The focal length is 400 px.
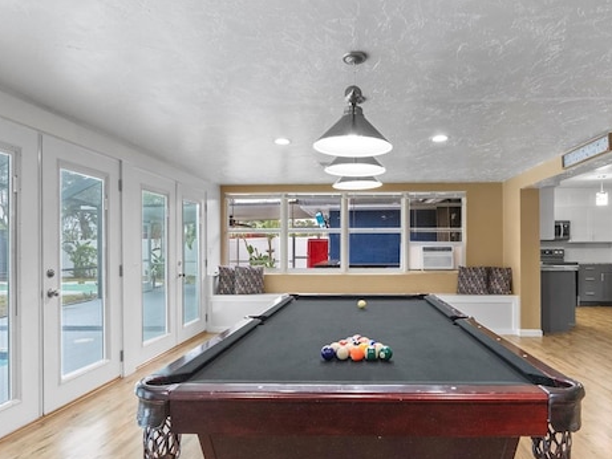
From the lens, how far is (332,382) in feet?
4.28

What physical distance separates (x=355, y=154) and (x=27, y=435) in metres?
2.82

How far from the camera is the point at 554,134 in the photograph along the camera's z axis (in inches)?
133

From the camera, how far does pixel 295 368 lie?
1.55m

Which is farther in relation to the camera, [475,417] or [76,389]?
[76,389]

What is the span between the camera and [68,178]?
352cm

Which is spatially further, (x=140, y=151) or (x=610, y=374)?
(x=140, y=151)

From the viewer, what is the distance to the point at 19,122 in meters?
2.99

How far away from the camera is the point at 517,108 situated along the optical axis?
2.78m

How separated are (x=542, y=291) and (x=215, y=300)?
15.8ft

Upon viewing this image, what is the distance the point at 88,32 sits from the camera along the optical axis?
2.03 metres

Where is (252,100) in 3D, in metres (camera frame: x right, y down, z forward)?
(-0.34, -0.87, 2.81)

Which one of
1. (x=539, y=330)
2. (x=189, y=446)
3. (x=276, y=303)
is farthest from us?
(x=539, y=330)

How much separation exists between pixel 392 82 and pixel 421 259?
428 centimetres

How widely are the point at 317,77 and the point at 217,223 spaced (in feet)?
14.6

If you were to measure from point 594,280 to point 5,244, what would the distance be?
8.99 metres

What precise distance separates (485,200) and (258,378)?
5.57 m

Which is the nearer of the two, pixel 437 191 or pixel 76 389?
pixel 76 389

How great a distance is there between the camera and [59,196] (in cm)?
336

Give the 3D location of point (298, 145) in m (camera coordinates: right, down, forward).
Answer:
(-0.06, -0.81, 3.96)

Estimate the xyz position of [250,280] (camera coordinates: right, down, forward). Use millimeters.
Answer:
(-823, 791, 6241)

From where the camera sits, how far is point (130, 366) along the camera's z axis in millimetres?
4152

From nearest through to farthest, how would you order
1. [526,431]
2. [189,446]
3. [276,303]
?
[526,431] < [189,446] < [276,303]
